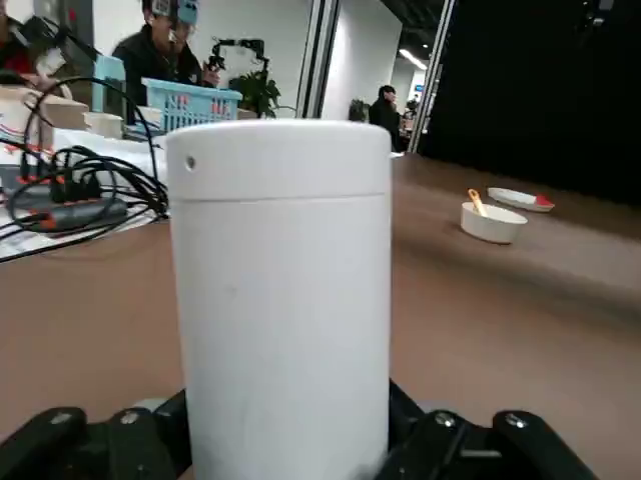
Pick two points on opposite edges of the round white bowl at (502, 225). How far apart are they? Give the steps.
Physical size ≈ 10.0 cm
Edge pixels: (462, 216), (518, 230)
Size in the image = √((518 - 462)² + (230 - 216)²) = 58 px
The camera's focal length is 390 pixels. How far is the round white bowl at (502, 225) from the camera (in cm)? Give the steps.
Depth = focal length × physical size / size in the image = 390 × 10.0 / 58 = 67.2 cm
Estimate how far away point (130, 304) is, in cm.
33.8
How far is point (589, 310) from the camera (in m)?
0.496
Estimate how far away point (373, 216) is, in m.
0.080
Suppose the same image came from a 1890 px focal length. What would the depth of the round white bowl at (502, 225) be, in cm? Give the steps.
Depth = focal length × physical size / size in the image = 1890 × 10.0 / 58 = 325.9 cm
